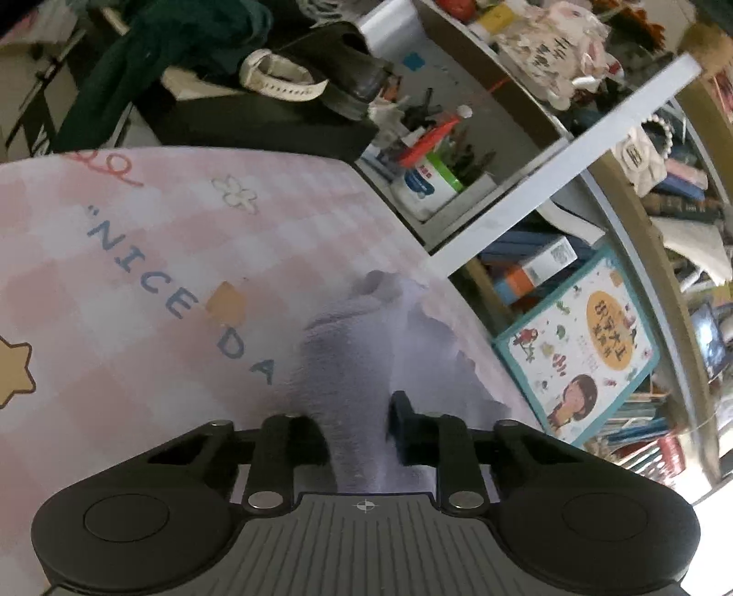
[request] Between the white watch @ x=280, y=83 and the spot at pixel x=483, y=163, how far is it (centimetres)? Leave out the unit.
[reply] 45.2
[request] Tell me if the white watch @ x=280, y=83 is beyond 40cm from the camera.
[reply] No.
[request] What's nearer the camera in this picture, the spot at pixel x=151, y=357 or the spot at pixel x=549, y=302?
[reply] spot at pixel x=151, y=357
